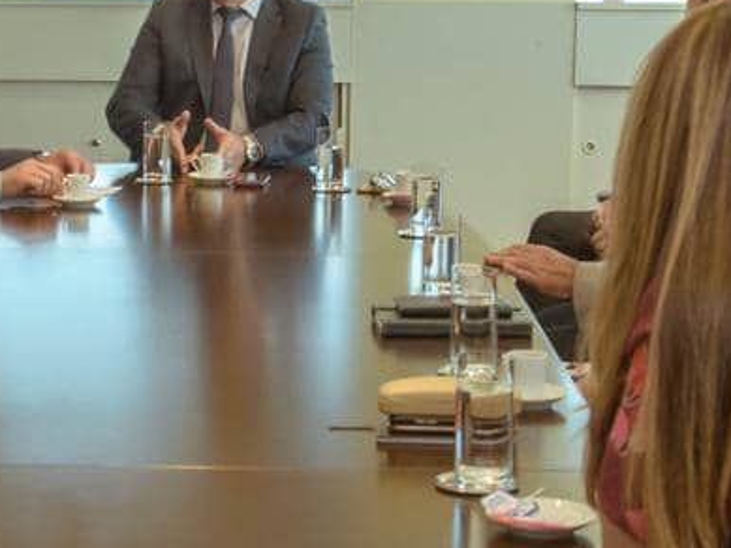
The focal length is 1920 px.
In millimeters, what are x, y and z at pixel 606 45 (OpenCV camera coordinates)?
(874, -837, 7188)

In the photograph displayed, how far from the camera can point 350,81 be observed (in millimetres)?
7114

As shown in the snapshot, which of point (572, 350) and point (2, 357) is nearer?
point (2, 357)

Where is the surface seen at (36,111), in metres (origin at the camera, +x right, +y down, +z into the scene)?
(-1.24, -0.62, 7.21)

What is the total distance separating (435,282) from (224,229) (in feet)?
2.79

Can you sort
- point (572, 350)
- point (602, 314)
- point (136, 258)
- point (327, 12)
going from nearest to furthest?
point (602, 314) < point (136, 258) < point (572, 350) < point (327, 12)

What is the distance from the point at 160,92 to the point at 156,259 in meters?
2.15

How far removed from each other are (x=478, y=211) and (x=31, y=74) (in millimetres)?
1752

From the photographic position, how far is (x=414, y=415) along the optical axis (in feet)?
7.59

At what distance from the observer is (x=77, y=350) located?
9.17 ft

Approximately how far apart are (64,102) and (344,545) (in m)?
5.50

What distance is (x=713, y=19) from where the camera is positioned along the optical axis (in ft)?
5.83

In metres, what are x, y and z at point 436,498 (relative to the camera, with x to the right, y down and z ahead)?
(0.07, 0.24, 2.08)

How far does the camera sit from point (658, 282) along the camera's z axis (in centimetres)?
175

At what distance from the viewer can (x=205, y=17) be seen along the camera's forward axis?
569cm

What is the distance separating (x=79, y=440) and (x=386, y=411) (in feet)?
1.22

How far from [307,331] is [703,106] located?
4.34 feet

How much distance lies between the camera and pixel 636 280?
5.87 feet

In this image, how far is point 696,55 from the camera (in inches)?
69.1

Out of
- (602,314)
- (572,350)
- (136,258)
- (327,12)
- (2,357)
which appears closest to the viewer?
(602,314)

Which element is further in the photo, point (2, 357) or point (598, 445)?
point (2, 357)

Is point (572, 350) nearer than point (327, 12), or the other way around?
point (572, 350)

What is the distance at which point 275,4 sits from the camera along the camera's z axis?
573 centimetres
